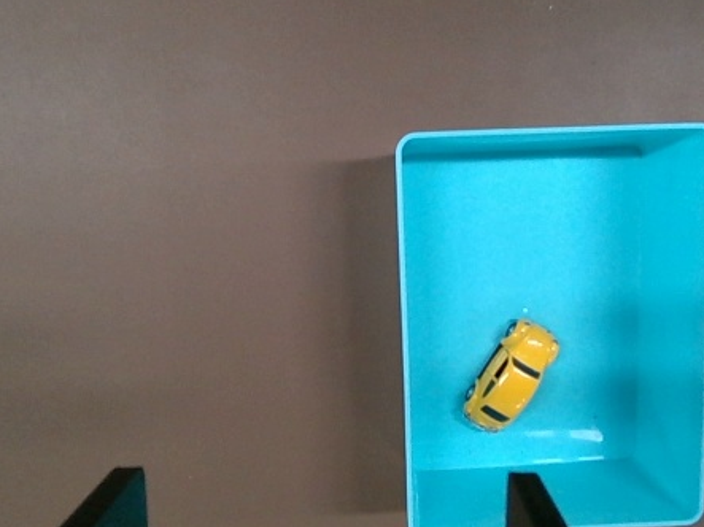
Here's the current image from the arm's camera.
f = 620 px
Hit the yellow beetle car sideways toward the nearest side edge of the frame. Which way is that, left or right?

right

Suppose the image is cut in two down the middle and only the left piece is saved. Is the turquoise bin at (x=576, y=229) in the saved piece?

no

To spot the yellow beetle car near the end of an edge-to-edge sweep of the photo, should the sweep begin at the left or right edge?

left

